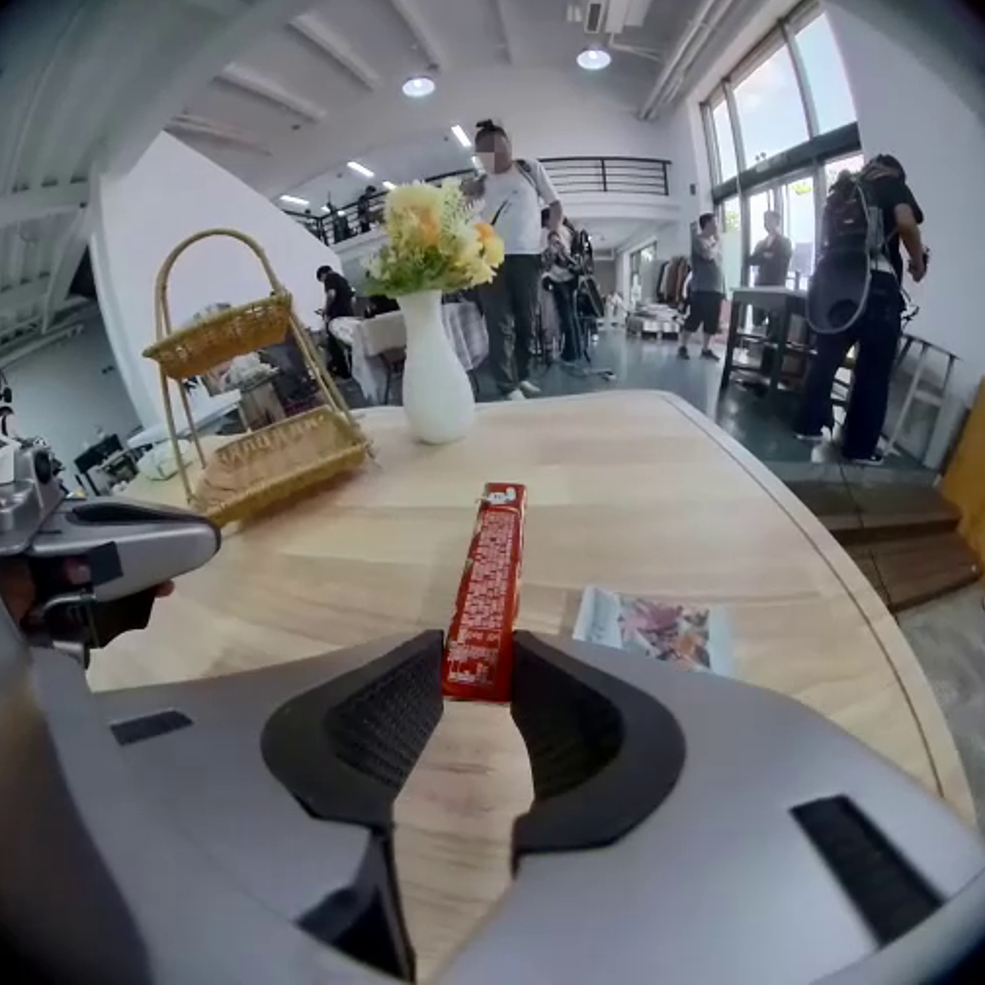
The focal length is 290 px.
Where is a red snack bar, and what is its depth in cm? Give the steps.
Pixel: (485, 569)
Edges: (457, 589), (518, 595)
Apparent size = sqrt((518 - 457)**2 + (595 - 589)**2) = 61 px
True size ~ 2.5 cm
Depth = focal length * true size / apparent size = 290 * 2.5 / 61 = 11.9 cm
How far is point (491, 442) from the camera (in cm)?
39.9
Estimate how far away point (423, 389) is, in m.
0.379
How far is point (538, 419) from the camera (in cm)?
45.4
